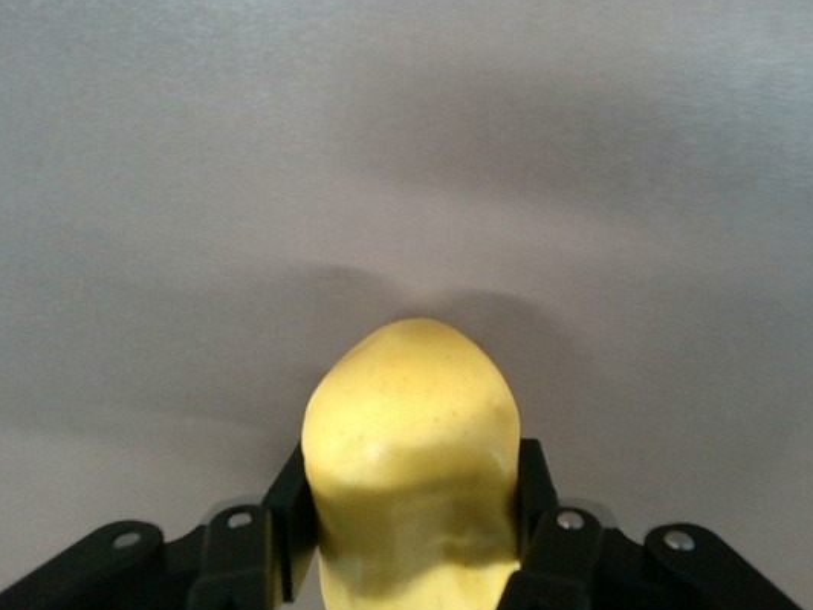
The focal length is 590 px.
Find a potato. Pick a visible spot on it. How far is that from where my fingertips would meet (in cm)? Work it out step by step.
Where the fingertips would meet: pixel (419, 494), depth ≈ 16.4 cm
Potato: pixel (408, 479), depth ≈ 12.2 cm
Forward = object depth - fingertip depth = 12.2 - 16.4 = -4.2 cm
Right of the fingertips ≈ 0.0 cm
Down from the fingertips ≈ -1.9 cm
Distance = √(forward² + right² + down²) = √((-4.2)² + 0.0² + (-1.9)²) = 4.6 cm
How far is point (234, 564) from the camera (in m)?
0.098
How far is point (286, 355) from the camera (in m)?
0.168
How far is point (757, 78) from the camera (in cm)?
14.1
